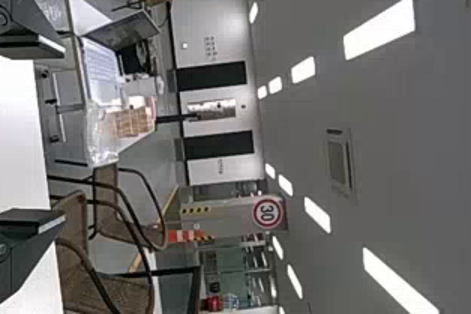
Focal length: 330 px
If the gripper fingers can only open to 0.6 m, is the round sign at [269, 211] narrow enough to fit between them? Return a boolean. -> true
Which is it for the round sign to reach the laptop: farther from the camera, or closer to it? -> closer
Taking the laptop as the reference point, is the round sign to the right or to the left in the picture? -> right
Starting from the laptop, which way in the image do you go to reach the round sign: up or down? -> down
